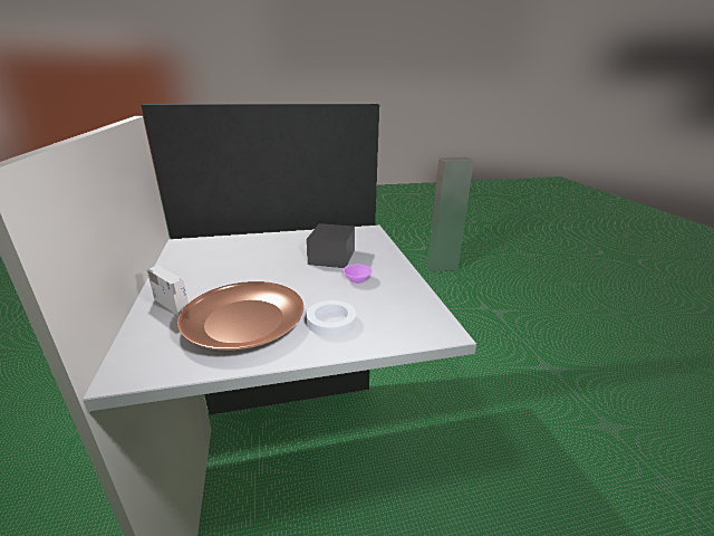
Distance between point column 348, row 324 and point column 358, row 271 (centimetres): 27
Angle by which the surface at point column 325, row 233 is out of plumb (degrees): 90
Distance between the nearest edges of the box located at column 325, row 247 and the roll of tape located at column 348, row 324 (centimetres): 22
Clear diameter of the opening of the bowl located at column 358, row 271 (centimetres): 7
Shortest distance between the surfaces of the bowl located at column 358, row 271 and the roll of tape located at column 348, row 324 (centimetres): 12
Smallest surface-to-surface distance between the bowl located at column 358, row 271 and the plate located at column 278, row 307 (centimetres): 15
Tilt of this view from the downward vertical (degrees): 64
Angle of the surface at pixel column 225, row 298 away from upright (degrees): 72
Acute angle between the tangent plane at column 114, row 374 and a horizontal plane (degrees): 0
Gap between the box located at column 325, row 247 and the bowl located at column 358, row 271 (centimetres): 4
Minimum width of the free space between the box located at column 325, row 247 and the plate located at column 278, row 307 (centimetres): 18
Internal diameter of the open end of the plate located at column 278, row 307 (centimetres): 27
